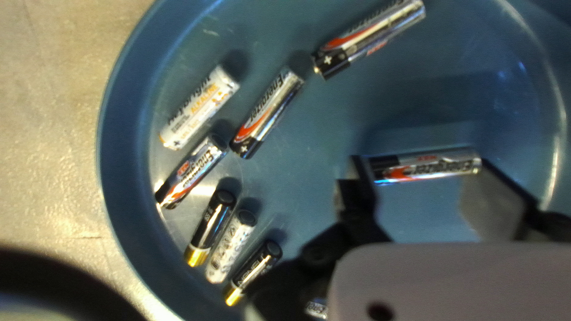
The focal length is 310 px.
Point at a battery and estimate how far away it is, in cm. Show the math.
Pixel: (427, 165)
Opposite edges: (423, 151), (427, 179)
Span in the image = sqrt((427 - 423)^2 + (179 - 151)^2) = 28 px
Actual span: about 1.3 cm
Depth = focal length * actual span / span in the image = 310 * 1.3 / 28 = 14.4 cm
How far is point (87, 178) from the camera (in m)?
0.19
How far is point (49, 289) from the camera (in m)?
0.22
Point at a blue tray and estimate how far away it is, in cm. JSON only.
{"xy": [122, 136], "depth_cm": 15.7}
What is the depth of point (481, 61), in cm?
14.8
